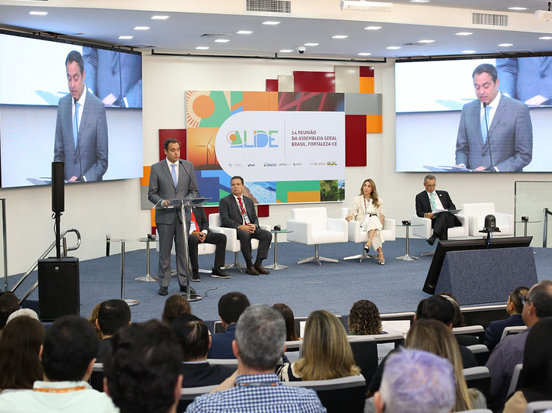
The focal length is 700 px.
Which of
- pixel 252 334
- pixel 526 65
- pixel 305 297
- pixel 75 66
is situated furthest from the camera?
pixel 526 65

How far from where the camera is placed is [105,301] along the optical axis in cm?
403

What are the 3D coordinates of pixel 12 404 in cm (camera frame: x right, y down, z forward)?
(-82, 62, 219)

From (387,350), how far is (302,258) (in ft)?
21.5

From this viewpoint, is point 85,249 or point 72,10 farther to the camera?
point 85,249

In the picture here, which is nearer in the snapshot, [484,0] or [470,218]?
[484,0]

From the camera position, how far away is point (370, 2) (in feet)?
26.5

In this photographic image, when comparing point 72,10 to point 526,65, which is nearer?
point 72,10

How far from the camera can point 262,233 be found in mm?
9634

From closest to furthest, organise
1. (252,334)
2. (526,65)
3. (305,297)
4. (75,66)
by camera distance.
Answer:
1. (252,334)
2. (305,297)
3. (75,66)
4. (526,65)

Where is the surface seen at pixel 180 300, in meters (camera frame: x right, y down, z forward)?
(-0.60, 0.59, 4.44)

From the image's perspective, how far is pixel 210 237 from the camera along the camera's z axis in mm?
9238

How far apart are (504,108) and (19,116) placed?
7.88 meters

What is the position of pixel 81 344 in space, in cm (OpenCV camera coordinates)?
(-65, 46, 235)

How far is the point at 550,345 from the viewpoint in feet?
8.49

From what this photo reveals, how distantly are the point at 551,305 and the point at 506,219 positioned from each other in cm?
737

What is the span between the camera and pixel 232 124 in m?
12.0

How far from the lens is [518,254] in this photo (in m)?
7.47

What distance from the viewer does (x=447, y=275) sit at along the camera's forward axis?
714cm

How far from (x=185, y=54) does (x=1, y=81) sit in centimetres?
357

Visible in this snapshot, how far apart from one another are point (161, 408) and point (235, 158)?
10306mm

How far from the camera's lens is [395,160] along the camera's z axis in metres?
12.9

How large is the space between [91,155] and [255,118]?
3.13m
